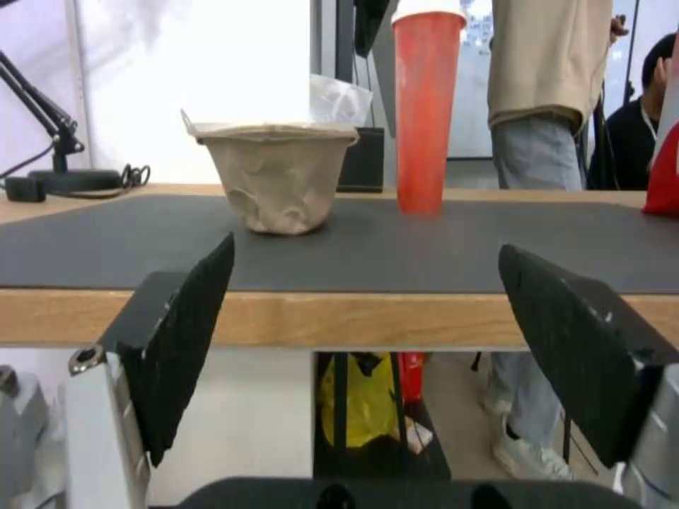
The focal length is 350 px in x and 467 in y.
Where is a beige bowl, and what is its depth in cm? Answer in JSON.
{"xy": [279, 170], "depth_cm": 26.8}
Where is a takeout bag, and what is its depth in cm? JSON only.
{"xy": [663, 181], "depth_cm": 43.1}
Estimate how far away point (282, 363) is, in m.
0.934
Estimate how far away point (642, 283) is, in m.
0.205
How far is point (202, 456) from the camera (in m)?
0.979
